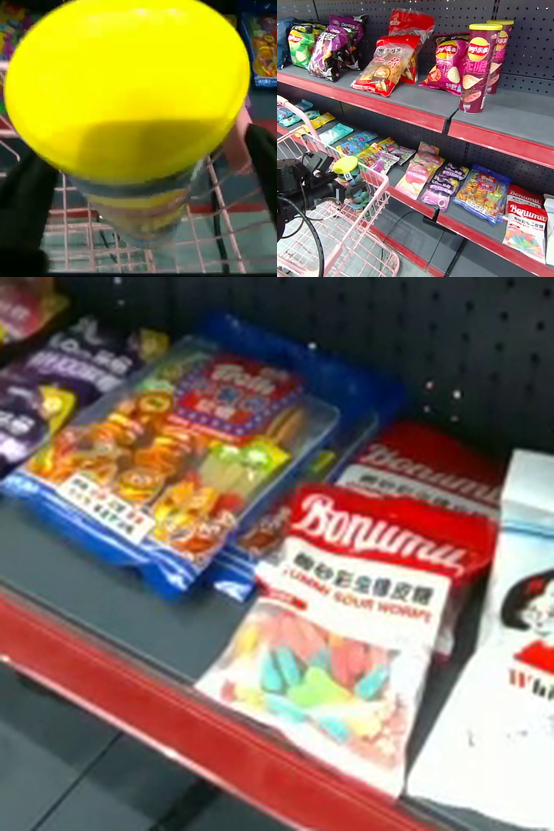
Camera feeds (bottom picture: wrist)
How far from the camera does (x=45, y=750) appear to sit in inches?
38.84

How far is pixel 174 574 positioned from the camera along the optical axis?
1.901 ft

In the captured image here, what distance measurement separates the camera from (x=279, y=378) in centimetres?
69.7

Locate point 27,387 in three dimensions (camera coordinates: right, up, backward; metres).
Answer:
(-0.191, 0.128, -0.736)

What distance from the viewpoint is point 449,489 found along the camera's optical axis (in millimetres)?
645

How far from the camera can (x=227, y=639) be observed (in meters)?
0.576

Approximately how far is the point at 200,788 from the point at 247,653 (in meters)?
0.435

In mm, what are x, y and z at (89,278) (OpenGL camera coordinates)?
(-161, 238, -826)

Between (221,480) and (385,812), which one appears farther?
(221,480)

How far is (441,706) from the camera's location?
0.528m

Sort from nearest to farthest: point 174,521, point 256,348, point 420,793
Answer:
point 420,793
point 174,521
point 256,348

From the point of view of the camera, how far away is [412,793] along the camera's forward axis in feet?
1.648

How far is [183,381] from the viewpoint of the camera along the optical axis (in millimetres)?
695

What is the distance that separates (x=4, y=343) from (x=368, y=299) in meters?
0.305

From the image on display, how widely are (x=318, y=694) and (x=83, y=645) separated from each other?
14.9cm

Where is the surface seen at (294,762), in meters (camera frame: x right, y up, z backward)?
(0.010, -0.113, -0.521)

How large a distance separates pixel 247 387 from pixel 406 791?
318 millimetres

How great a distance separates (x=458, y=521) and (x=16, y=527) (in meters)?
0.288

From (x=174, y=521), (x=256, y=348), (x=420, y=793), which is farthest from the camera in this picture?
(x=256, y=348)

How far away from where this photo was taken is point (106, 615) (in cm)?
58.8

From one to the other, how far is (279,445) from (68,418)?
0.539 feet

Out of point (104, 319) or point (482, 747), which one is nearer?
point (482, 747)

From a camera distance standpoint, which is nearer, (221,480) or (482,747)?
(482,747)
